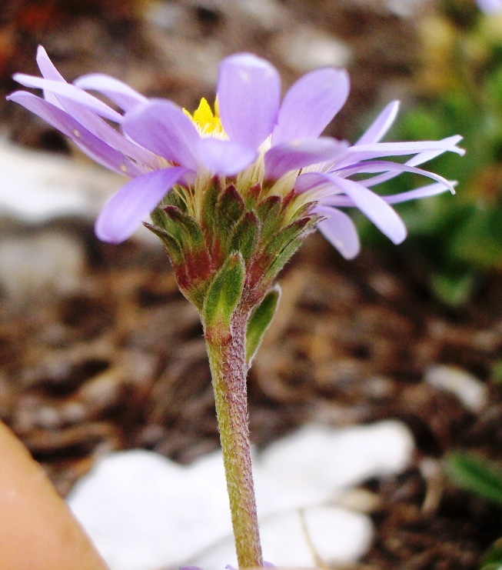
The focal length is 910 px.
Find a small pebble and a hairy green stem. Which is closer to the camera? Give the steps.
Small pebble: at (459, 385), depth ≈ 12.9 cm
Hairy green stem: at (234, 433), depth ≈ 6.9 cm
Comparison: 6.9 < 12.9
Closer to the camera: hairy green stem
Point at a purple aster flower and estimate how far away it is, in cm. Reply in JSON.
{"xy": [234, 145], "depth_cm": 6.0}
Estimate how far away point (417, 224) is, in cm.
15.4
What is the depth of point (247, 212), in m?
0.067
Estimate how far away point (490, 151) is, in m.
0.160
